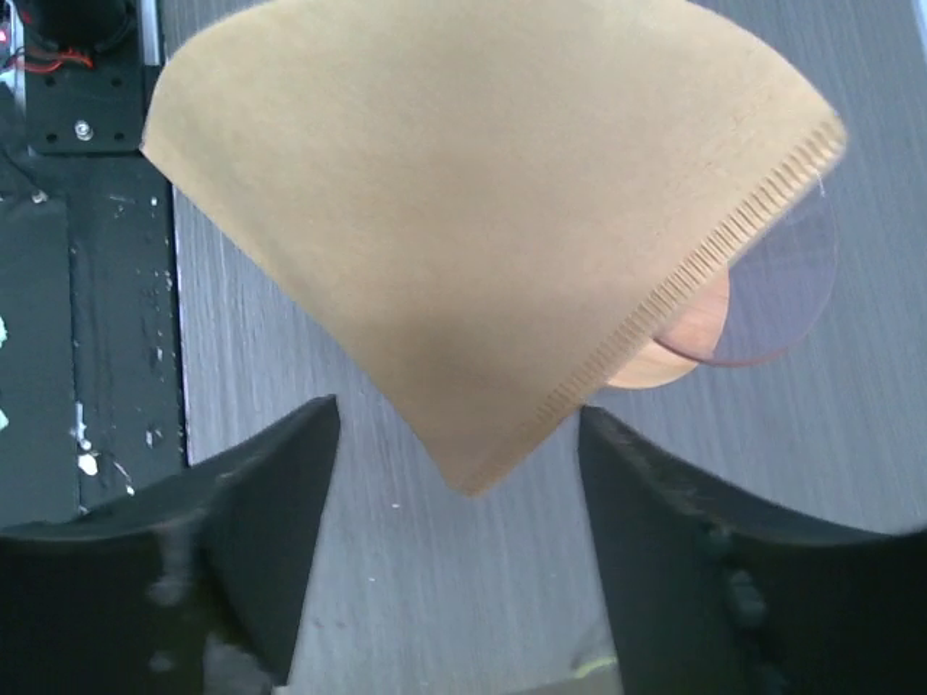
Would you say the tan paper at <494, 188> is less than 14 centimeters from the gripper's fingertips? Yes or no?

Yes.

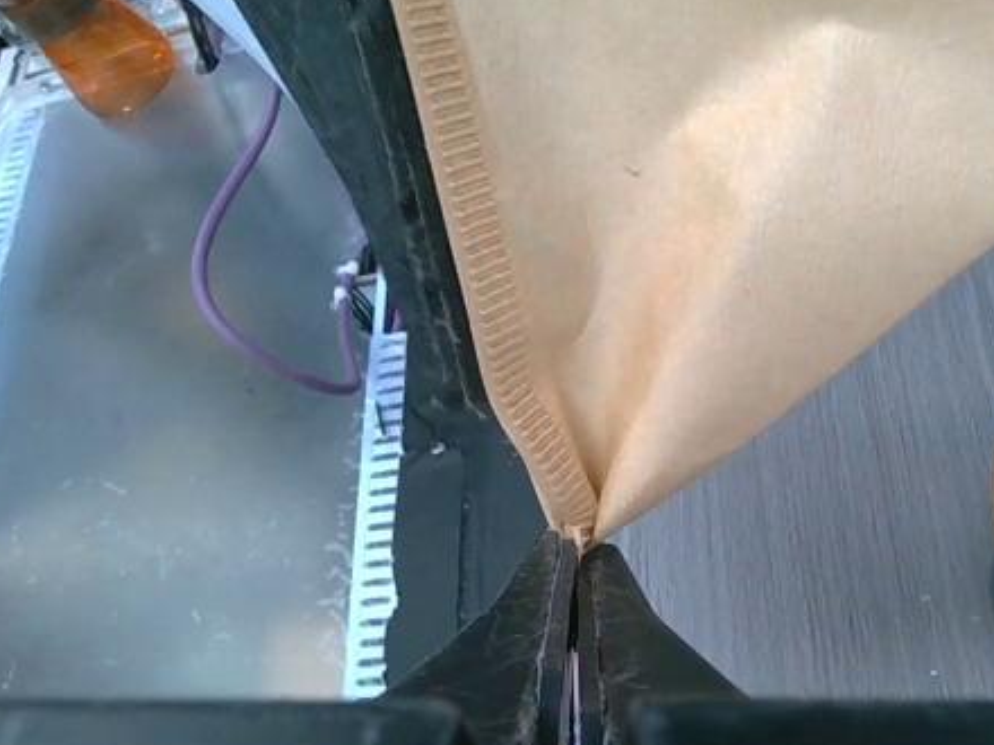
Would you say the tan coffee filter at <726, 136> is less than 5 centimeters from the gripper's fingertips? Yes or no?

No.

